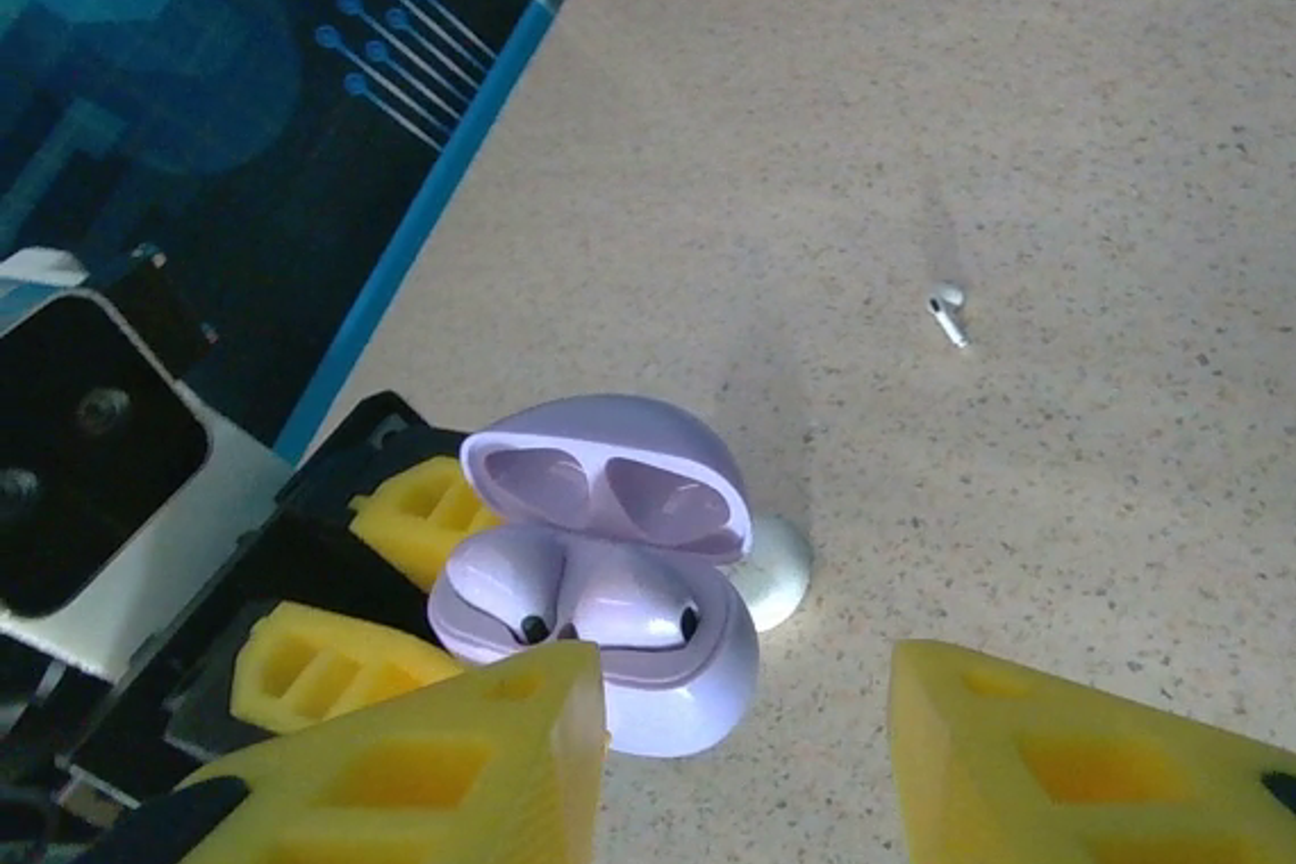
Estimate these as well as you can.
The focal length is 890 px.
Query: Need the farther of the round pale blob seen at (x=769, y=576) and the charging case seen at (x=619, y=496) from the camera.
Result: round pale blob
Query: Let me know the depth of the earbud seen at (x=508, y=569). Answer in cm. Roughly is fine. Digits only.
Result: 12
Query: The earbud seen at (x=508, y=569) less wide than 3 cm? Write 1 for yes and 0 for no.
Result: 1
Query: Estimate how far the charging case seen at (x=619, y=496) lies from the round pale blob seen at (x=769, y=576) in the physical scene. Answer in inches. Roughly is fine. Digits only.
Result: 10
